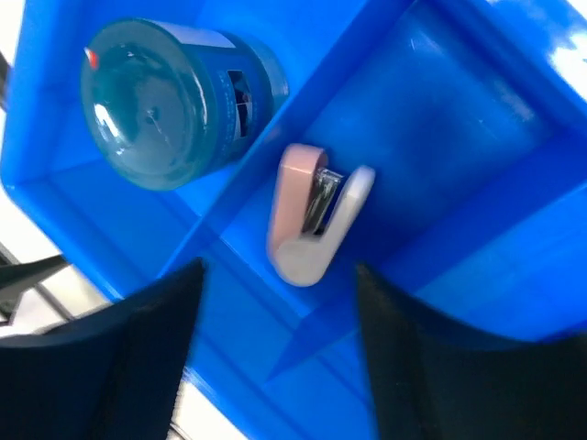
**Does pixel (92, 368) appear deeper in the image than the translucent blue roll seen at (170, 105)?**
No.

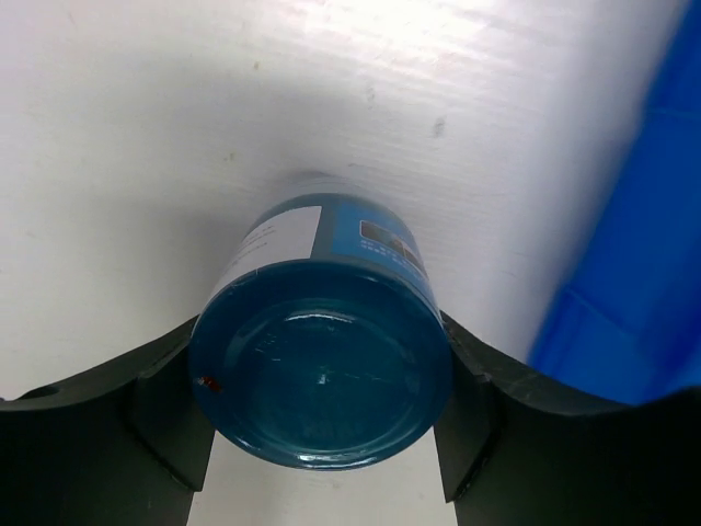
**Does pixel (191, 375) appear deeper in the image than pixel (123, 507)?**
Yes.

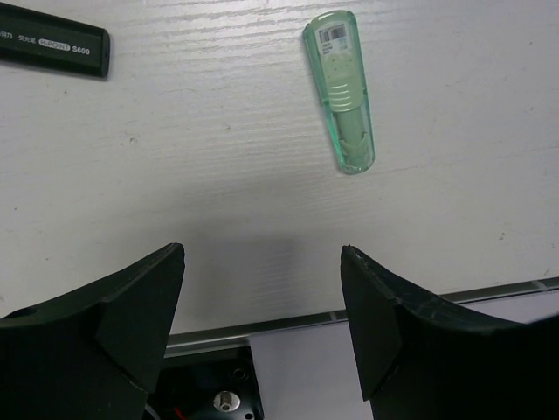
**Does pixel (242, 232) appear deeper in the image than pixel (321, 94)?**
Yes.

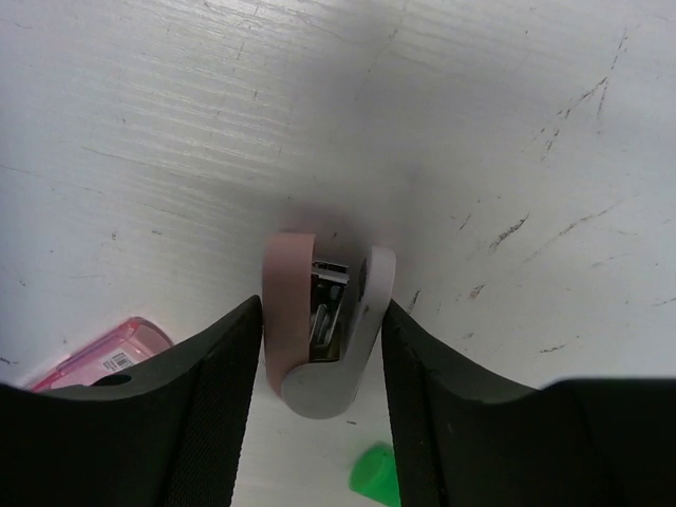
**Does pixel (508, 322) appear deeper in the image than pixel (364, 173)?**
Yes.

